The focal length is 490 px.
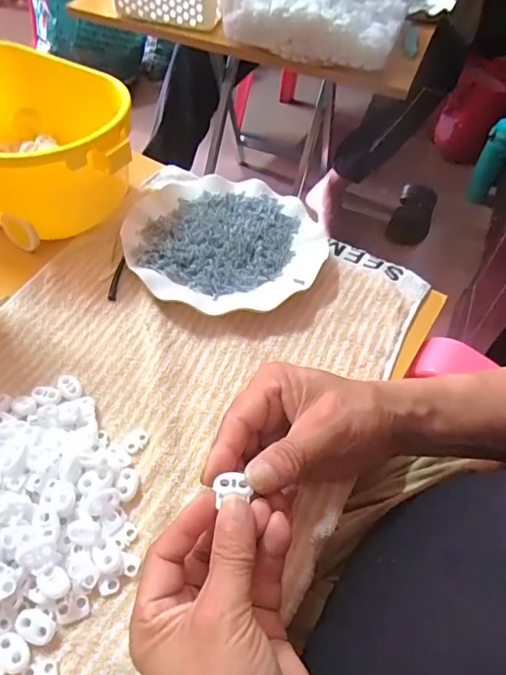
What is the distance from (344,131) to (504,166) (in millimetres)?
475

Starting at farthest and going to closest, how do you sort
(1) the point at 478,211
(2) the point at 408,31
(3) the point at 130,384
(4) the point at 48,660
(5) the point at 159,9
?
(1) the point at 478,211 > (2) the point at 408,31 > (5) the point at 159,9 > (3) the point at 130,384 > (4) the point at 48,660

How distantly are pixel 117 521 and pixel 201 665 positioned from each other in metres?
0.125

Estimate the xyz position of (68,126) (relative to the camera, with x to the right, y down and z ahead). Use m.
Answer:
(-0.200, -0.226, 0.530)

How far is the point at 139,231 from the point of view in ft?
1.518

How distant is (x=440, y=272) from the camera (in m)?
1.433

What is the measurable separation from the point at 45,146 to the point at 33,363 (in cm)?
28.0

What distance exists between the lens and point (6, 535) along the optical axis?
0.276 metres

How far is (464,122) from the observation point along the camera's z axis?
1.487m

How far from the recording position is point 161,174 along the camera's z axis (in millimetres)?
555

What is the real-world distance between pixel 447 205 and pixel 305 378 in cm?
122.9

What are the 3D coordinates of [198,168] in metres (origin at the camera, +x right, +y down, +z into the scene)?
(-0.166, -0.505, 1.481)

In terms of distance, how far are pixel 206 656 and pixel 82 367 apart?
242 mm

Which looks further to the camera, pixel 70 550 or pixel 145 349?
pixel 145 349

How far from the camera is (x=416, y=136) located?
1.578 meters

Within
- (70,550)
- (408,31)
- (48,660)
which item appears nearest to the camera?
(48,660)

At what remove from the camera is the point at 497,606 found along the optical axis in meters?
0.220

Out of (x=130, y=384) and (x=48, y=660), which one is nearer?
(x=48, y=660)

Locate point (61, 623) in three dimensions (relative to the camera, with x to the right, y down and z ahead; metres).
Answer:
(-0.111, 0.164, 0.271)

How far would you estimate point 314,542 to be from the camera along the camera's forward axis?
0.315m

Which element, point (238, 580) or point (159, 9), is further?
point (159, 9)

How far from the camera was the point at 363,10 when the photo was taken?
2.403 feet

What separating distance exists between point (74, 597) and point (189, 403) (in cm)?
14.9
